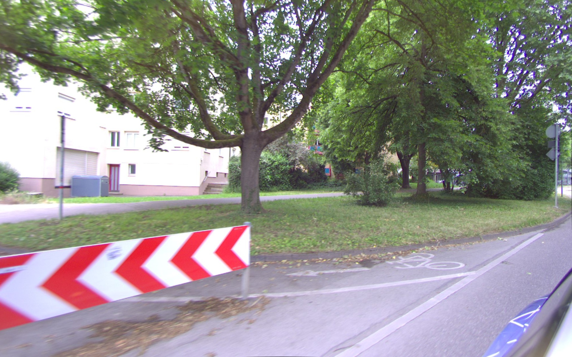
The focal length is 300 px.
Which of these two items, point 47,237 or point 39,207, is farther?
point 39,207

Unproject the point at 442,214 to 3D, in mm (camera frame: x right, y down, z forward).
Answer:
(5283, 1236, 9736)

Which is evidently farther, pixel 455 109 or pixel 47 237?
pixel 455 109

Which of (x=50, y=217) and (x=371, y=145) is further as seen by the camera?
(x=371, y=145)

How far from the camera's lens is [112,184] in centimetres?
2310

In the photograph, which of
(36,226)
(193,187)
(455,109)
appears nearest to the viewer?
(36,226)

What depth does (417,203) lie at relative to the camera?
12856 mm

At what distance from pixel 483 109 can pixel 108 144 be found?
24.2 metres

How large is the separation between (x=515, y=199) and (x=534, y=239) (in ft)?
34.8

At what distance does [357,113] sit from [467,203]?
613 cm

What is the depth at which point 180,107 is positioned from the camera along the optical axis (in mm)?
14689

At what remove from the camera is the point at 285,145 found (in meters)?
26.4

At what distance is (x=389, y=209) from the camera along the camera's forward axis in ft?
34.6

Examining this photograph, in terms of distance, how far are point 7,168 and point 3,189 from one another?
106 centimetres

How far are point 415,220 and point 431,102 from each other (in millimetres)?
6376

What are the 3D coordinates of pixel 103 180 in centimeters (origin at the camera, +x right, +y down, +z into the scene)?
(-1180, 33, 1950)

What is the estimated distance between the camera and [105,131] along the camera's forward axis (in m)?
22.7

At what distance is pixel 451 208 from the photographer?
1108 cm

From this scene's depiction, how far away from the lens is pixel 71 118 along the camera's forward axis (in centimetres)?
1935

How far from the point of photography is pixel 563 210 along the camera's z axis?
12.2 m

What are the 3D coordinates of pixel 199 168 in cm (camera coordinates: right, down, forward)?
(-620, -50, 2221)

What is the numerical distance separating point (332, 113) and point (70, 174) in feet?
57.1

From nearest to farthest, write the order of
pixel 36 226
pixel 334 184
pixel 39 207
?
pixel 36 226, pixel 39 207, pixel 334 184
